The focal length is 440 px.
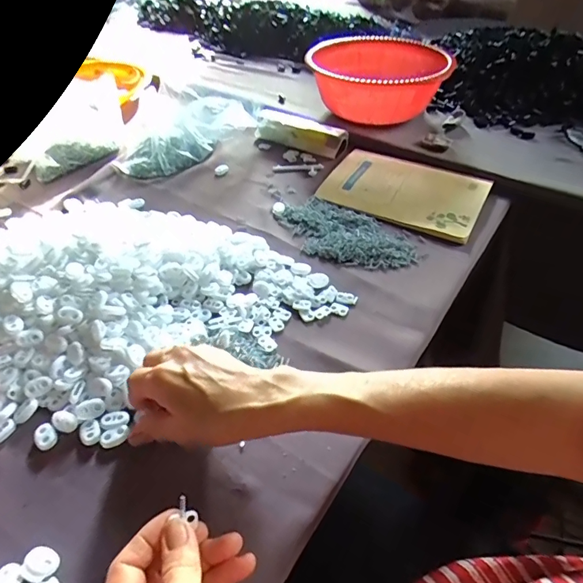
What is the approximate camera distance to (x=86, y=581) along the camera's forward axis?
28.2cm

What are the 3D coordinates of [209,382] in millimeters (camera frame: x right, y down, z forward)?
(-57, 63, 303)

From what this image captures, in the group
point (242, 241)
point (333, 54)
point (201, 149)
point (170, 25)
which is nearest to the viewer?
point (242, 241)

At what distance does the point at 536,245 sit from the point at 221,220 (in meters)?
0.415

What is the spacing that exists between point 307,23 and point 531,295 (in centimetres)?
81.8

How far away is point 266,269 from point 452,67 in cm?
49.7

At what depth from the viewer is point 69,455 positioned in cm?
34.2

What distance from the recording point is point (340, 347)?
16.29 inches

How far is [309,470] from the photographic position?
0.331m

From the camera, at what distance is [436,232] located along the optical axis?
546 mm

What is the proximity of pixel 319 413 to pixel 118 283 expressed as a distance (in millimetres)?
250

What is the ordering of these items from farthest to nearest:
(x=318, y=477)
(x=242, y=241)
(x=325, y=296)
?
(x=242, y=241) > (x=325, y=296) > (x=318, y=477)

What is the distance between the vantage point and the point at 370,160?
0.656m

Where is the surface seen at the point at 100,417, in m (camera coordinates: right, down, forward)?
(-0.158, 0.104, 0.360)

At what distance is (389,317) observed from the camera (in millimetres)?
449

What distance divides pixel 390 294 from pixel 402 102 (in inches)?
14.74

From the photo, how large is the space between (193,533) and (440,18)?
4.619ft

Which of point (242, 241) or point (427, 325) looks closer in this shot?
point (427, 325)

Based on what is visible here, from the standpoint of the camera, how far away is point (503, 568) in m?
0.352

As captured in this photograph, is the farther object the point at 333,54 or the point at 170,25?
the point at 170,25

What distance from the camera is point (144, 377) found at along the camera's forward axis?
1.021ft

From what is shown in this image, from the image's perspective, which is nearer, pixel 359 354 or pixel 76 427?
pixel 76 427

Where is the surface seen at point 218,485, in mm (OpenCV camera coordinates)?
(-54, 144, 323)
